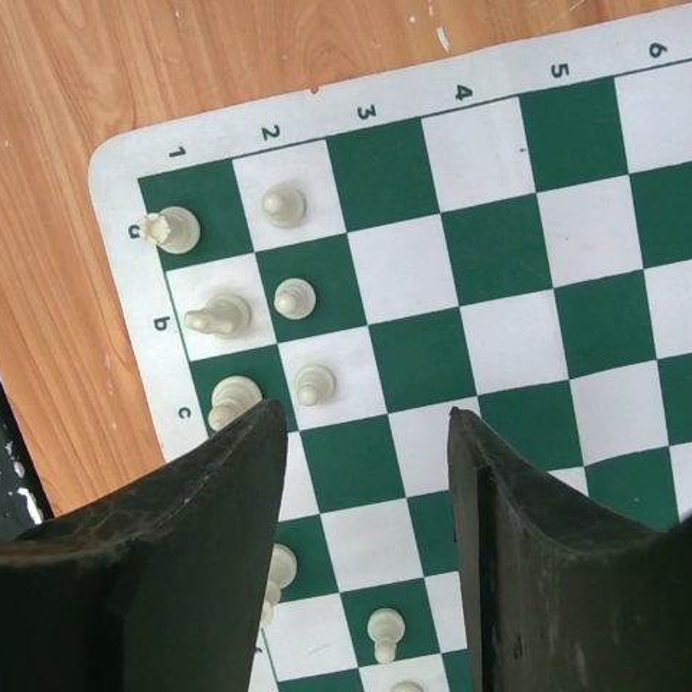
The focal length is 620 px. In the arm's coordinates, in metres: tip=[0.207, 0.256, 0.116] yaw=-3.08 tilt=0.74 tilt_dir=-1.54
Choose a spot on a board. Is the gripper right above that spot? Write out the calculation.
Board: at (545, 245)
Where the gripper would land: (371, 354)
Offset right in the image ≈ 0.068 m
Offset up in the image ≈ 0.043 m
Image right, in the arm's axes = (cos(yaw), sin(yaw)) = (cos(-3.08), sin(-3.08)) = (-0.998, -0.062)
Image up, in the arm's axes = (-sin(yaw), cos(yaw)) = (0.062, -0.998)
Move = offset right * image right + offset up * image up = 0.068 * (-0.998, -0.062) + 0.043 * (0.062, -0.998) = (-0.065, -0.047) m
Target = tip + move = (0.207, 0.256) + (-0.065, -0.047) = (0.142, 0.209) m
Distance to move = sqrt((-0.065)^2 + (-0.047)^2) = 0.080 m
Lined up (within 0.02 m)? 0.080 >= 0.02, so no
